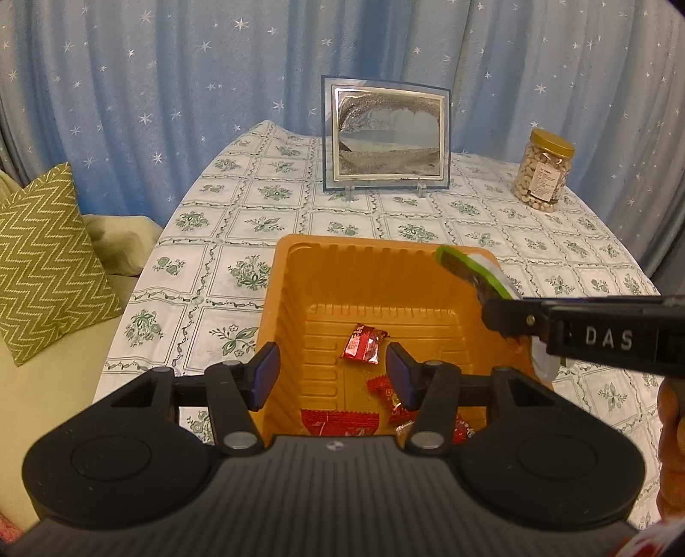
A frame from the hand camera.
The spot at pixel column 260, row 75 and the orange tray at pixel column 274, row 300: distance (millimetres)? No need to be exact. Tell me briefly.
=> Roughly 594 mm.
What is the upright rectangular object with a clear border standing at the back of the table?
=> It looks like a picture frame on a small stand.
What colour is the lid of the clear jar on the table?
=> The jar's lid is yellow.
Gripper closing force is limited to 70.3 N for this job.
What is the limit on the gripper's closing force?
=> 70.3 N
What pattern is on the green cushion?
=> The cushion has a zigzag chevron pattern.
